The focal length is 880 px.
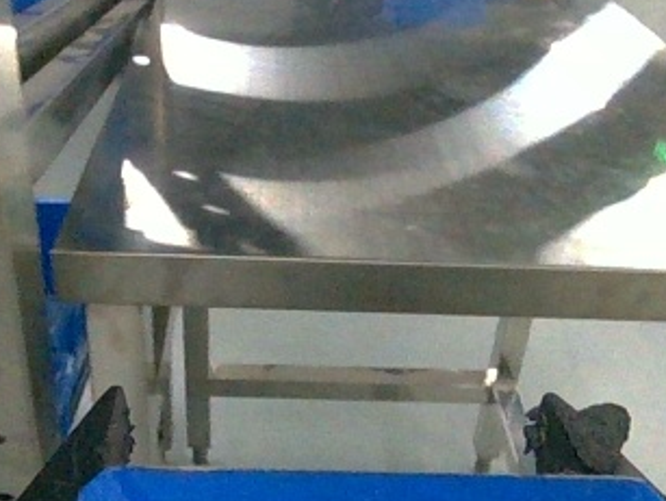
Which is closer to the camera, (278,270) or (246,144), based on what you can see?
(278,270)

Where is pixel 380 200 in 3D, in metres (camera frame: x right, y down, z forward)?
(0.031, -0.034, 0.602)

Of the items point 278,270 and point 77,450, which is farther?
point 278,270

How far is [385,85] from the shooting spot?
805mm

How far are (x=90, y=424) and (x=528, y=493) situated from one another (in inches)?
1.98

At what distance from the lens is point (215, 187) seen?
599 millimetres

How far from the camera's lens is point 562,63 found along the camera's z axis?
88.5cm

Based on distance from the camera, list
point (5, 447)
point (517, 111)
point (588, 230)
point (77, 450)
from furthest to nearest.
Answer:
point (517, 111)
point (588, 230)
point (5, 447)
point (77, 450)

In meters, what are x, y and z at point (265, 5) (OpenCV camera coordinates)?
(-0.079, -0.285, 1.012)

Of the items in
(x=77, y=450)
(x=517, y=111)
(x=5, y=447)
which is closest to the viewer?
(x=77, y=450)

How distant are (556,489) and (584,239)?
0.53 m

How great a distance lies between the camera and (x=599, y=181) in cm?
65.0

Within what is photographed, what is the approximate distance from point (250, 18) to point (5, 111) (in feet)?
1.92

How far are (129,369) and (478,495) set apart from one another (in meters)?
0.47

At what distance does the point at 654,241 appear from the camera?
0.58 meters

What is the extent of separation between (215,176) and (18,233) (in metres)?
0.20

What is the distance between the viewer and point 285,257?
0.53 meters

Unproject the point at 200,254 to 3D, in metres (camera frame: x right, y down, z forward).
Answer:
(-0.079, 0.003, 0.520)

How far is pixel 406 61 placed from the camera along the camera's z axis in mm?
867

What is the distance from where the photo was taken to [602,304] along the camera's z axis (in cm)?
55.0

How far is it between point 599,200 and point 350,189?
17.3 cm

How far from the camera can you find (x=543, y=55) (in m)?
0.91
